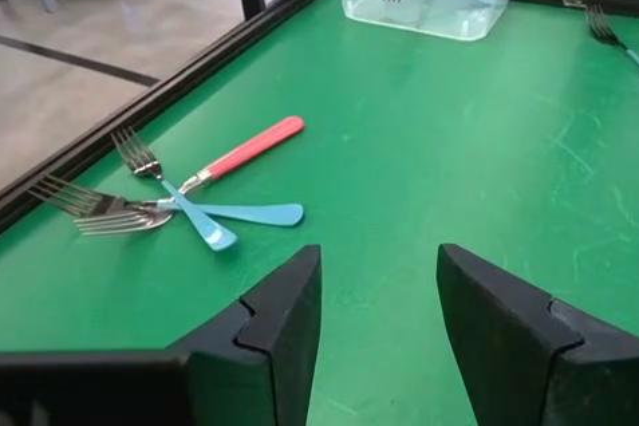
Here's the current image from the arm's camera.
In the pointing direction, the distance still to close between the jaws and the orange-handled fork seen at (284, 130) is 11.0 inches.
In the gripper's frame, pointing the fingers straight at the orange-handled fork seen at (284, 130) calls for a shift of 2.4 inches left and 1.0 inches down.
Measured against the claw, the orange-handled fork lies left.
